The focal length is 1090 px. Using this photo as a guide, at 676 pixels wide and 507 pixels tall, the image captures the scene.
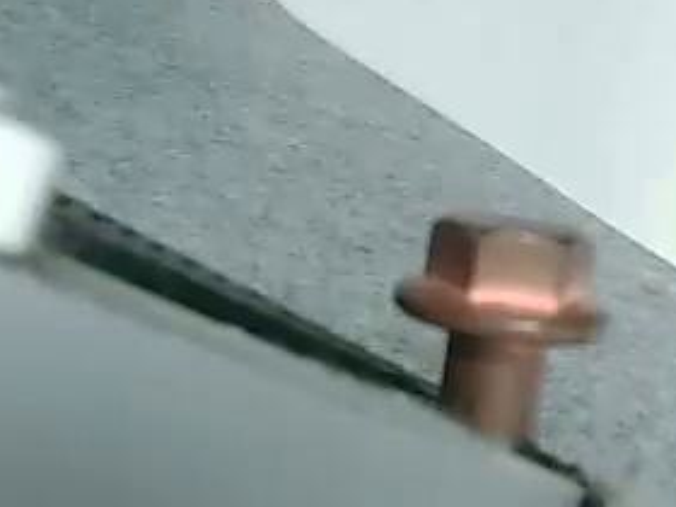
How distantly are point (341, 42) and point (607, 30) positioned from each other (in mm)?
198

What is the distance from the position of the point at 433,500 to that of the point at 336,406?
0.014 m

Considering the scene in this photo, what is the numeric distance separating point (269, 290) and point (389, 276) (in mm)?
59

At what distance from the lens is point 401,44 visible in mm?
663

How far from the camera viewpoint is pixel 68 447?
0.209 ft

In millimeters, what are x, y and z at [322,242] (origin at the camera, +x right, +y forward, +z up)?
(-6, 470, 4)

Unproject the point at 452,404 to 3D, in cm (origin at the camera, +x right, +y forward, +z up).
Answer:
(1.2, 11.3, -1.6)

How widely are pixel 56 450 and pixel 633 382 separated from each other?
15.40 inches

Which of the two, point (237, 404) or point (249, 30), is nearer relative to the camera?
point (237, 404)

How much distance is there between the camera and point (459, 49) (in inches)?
24.81

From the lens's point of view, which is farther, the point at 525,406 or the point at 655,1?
the point at 655,1

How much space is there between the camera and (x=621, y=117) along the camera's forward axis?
21.86 inches

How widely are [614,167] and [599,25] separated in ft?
0.235

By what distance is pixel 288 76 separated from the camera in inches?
24.81

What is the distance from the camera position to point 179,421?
0.068 meters

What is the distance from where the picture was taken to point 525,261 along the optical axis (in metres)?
0.106

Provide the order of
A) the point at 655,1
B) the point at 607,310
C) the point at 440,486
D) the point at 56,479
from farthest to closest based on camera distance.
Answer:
the point at 655,1, the point at 607,310, the point at 440,486, the point at 56,479

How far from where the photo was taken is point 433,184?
0.552 metres

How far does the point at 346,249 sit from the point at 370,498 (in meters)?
0.392

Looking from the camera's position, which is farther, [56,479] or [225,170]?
[225,170]

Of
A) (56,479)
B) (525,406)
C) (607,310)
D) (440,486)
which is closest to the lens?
(56,479)

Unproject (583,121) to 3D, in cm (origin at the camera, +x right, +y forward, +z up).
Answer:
(12.9, 57.4, 7.0)

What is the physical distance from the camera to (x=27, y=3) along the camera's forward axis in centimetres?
62.4
